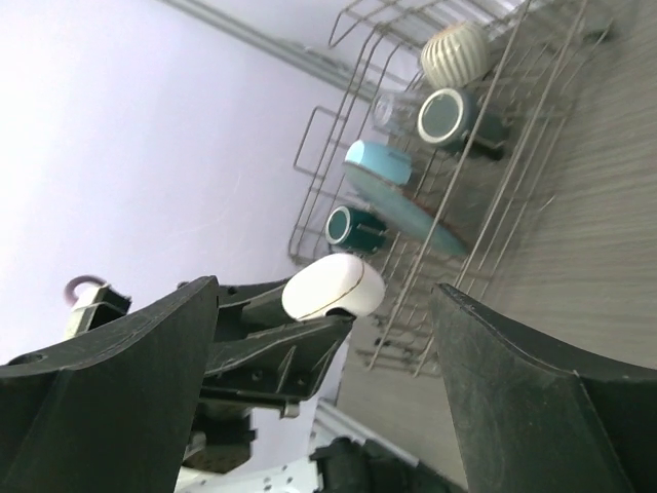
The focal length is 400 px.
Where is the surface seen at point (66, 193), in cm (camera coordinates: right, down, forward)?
(-46.2, -9.2, 69.7)

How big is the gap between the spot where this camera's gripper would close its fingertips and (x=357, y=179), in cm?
36.7

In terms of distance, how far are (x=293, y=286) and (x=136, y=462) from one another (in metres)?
0.138

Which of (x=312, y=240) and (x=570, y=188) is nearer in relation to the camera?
(x=570, y=188)

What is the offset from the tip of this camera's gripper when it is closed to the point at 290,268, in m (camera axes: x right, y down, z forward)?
(-0.084, 0.031, 0.721)

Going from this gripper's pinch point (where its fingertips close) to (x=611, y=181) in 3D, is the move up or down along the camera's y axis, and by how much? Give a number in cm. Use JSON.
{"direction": "up", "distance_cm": 9.0}

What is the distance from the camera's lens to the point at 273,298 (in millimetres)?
245

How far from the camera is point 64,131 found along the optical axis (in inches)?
27.53

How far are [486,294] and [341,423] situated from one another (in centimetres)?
40.7

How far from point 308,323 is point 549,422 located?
15.9 centimetres

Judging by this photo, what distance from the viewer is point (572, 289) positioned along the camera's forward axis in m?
0.451

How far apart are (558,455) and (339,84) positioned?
0.967m

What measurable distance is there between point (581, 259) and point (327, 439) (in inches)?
23.27

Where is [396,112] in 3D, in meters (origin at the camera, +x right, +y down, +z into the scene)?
(0.114, -0.228, 0.686)

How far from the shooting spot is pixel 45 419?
2.42 inches

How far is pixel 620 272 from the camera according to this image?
0.411 m

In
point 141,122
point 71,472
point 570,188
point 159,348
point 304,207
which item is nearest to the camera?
point 71,472

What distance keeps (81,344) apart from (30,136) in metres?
0.776

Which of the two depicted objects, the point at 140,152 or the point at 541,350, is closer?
the point at 541,350

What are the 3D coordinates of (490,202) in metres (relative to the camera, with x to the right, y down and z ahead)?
(0.235, -0.063, 0.589)

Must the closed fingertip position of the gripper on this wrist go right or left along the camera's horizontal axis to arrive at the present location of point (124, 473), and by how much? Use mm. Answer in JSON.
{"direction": "left", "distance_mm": 42}

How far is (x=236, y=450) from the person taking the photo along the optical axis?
35.3cm

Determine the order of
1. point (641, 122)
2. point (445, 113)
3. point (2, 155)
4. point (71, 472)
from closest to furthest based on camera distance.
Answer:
1. point (71, 472)
2. point (641, 122)
3. point (445, 113)
4. point (2, 155)

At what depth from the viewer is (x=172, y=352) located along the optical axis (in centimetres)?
11.0

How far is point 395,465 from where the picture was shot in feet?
1.910

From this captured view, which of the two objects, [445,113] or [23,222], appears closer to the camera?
[445,113]

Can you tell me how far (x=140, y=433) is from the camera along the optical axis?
92 millimetres
